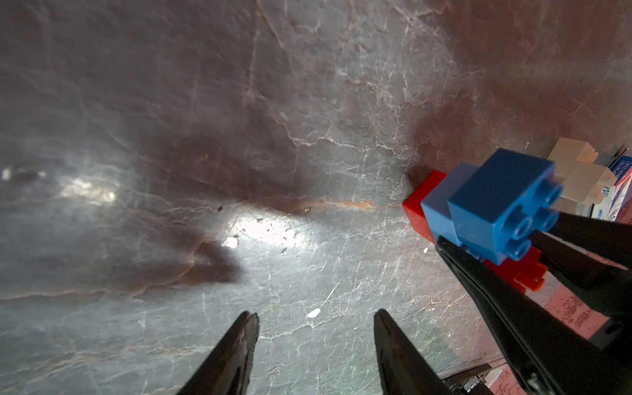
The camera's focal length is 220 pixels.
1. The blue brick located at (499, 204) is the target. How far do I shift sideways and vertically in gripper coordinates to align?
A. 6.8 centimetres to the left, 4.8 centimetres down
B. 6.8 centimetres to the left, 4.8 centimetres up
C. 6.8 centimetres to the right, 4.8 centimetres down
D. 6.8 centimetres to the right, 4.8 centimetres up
D. 6.8 centimetres to the right, 4.8 centimetres up
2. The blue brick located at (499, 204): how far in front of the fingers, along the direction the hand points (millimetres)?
10 millimetres
